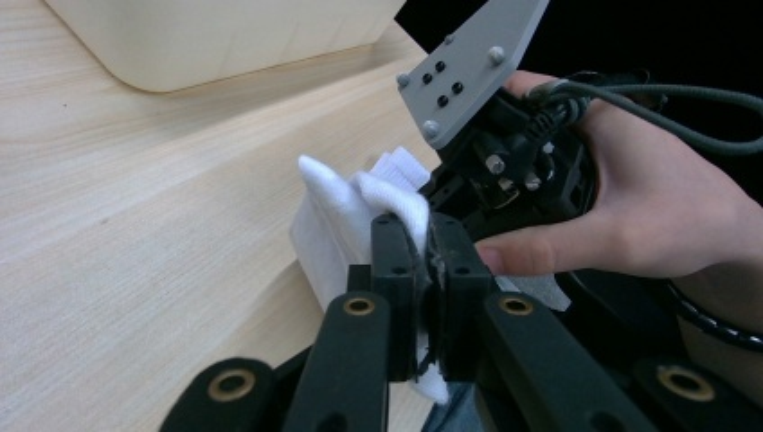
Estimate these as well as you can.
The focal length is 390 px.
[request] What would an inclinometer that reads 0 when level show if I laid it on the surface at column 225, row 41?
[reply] 86 degrees
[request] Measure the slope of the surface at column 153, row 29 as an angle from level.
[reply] 84 degrees
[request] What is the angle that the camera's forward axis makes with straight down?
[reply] 47 degrees
